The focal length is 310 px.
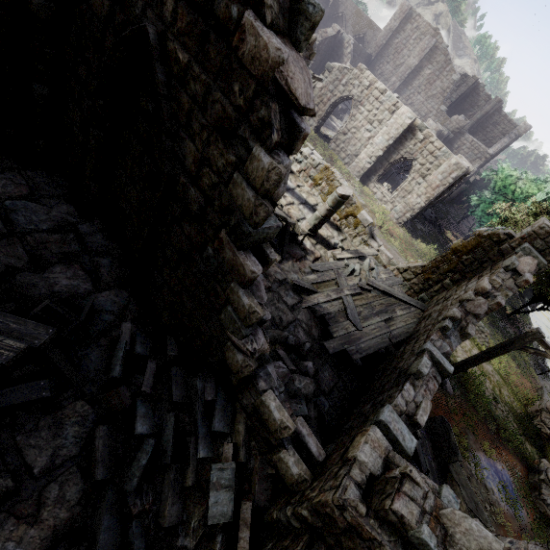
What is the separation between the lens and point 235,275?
4368 mm

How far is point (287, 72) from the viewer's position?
3.20 metres

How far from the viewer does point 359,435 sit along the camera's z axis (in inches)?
190

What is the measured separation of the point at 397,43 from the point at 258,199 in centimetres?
4562

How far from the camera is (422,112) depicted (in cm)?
3737

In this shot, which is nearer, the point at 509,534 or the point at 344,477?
the point at 344,477

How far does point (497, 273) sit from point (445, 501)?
7057mm

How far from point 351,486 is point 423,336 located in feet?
18.9

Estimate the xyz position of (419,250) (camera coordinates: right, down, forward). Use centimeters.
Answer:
(1097, -186, 2280)

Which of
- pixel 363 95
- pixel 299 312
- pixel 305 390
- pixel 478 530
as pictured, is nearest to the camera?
pixel 478 530

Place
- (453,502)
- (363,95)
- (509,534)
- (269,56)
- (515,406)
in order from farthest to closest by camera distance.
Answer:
(363,95) → (515,406) → (509,534) → (453,502) → (269,56)

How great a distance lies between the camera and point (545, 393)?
1954 cm

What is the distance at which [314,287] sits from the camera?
9.92m

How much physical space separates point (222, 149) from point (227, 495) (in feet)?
15.9

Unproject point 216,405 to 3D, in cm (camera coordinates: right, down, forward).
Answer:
(-95, 214, 514)

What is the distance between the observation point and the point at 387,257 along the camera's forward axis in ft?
43.1

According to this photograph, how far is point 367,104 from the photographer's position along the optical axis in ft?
74.4

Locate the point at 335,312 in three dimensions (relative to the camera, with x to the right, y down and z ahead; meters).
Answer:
(1.87, 1.14, 9.46)

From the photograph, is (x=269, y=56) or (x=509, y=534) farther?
(x=509, y=534)

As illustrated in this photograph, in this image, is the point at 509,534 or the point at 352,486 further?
the point at 509,534

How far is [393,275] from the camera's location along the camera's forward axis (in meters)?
11.8

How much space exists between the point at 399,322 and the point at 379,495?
22.4 feet

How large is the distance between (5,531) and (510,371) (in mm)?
23320
